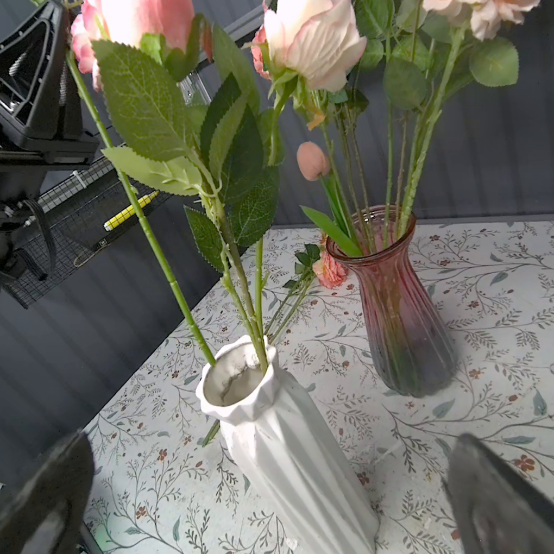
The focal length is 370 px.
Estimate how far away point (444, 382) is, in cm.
44.9
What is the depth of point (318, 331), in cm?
63.9
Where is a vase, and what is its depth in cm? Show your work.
Pixel: (279, 440)
Edges: (251, 483), (331, 433)
Size in the image = √((331 − 251)² + (483 − 433)²) = 94 px
True size ≈ 7.5 cm
Depth = focal length × true size / size in the image = 370 × 7.5 / 94 = 29.5 cm
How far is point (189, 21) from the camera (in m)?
0.162
